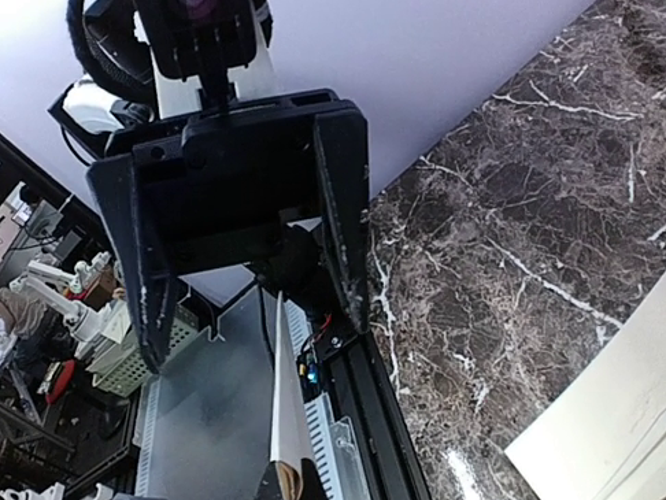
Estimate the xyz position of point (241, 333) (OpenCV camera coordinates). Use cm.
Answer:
(-15.4, 14.3, 78.3)

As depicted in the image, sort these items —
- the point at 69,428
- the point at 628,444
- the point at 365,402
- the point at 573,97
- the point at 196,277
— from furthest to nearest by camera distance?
1. the point at 69,428
2. the point at 196,277
3. the point at 573,97
4. the point at 365,402
5. the point at 628,444

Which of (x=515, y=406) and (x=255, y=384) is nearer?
(x=515, y=406)

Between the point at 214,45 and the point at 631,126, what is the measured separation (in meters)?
0.510

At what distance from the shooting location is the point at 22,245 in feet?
2.869

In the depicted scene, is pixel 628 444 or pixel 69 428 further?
pixel 69 428

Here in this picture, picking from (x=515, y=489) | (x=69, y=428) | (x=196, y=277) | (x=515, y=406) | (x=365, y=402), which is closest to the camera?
(x=515, y=489)

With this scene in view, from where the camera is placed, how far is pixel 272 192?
0.665ft

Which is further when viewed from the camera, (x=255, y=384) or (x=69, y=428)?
(x=69, y=428)

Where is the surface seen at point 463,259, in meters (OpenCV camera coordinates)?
(0.155, 0.012, 0.543)

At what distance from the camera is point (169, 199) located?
19.3 cm

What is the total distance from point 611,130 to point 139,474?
0.881m

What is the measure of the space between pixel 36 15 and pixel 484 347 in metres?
0.763

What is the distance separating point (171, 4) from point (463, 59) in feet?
2.310

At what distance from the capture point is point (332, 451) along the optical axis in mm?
482

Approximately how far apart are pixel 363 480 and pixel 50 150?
678mm

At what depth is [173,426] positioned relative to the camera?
28.78 inches

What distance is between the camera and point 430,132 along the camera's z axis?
0.787 m

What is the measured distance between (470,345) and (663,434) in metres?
0.219

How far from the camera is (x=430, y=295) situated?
0.545m

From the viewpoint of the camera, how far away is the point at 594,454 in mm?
302

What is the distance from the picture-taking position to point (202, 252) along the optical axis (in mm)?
203

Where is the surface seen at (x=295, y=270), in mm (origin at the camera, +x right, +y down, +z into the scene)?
(-46, 25, 570)
